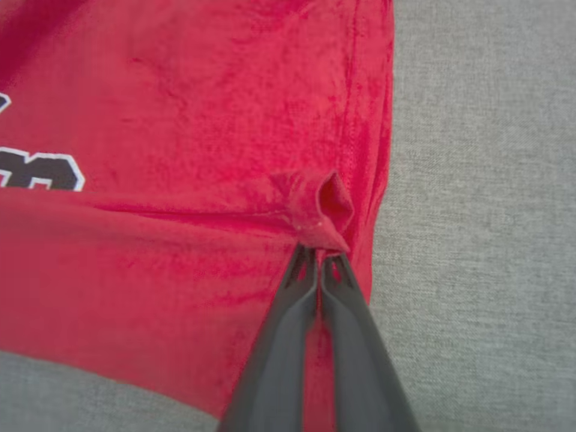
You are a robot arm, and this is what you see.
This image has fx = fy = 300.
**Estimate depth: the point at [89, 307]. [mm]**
The depth is 133 mm.

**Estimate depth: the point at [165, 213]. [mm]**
The depth is 138 mm.

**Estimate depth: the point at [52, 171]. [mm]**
The depth is 156 mm.

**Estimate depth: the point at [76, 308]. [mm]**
The depth is 134 mm.

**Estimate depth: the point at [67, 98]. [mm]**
The depth is 168 mm.

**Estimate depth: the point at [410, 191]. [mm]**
The depth is 127 mm.

